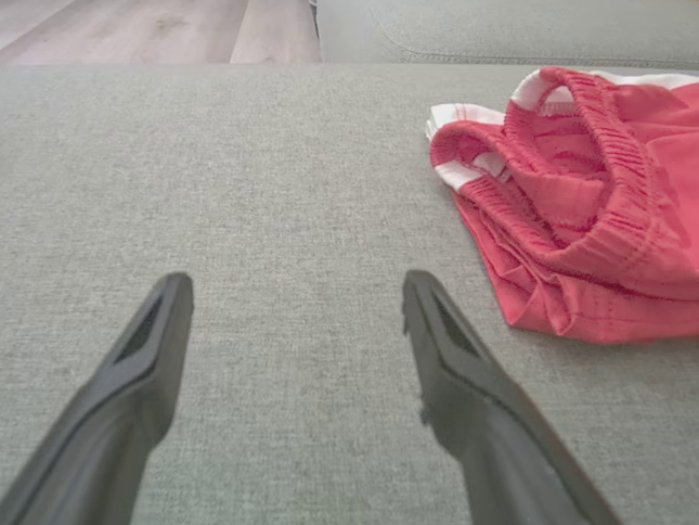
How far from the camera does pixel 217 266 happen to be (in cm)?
20.6

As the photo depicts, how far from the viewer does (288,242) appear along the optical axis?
220 millimetres

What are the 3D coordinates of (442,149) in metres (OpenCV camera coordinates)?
(0.043, -0.053, 0.252)

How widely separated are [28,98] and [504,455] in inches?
14.86

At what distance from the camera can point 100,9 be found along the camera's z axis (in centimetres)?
195.6

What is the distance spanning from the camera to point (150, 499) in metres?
0.14

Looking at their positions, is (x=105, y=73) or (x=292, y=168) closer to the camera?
(x=292, y=168)

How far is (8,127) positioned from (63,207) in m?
0.11

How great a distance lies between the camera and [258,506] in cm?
14.4

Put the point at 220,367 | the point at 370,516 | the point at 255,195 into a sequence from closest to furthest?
the point at 370,516, the point at 220,367, the point at 255,195

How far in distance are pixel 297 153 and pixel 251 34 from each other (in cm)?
168.6

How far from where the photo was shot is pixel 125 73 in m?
0.38

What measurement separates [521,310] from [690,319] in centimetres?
5.1

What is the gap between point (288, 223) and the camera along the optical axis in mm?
229

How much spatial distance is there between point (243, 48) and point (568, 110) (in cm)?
160.0

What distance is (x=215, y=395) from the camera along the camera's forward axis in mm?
166

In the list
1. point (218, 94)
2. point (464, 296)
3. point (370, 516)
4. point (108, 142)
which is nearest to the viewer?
point (370, 516)

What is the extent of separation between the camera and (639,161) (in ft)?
0.65

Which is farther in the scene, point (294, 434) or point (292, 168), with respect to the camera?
point (292, 168)

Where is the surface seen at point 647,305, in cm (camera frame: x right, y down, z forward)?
(9.6, 1.4, 18.1)

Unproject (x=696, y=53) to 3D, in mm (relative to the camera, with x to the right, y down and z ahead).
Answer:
(404, -244, 641)

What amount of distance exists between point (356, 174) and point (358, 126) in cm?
5.5
